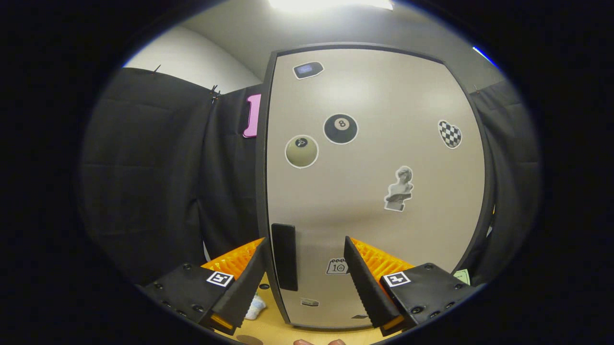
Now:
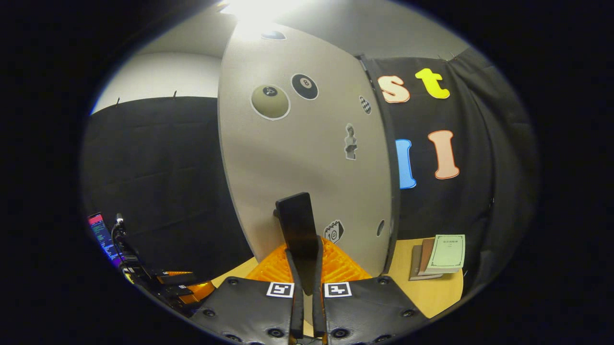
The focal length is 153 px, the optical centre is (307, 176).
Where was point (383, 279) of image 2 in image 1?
on the gripper
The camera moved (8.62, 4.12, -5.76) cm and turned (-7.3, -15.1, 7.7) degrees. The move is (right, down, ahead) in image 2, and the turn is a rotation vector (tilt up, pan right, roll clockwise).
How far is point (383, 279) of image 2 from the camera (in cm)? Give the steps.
Same point in image 1: it moves with the camera, so can't triangulate
Depth by eye ≈ 6.4 cm
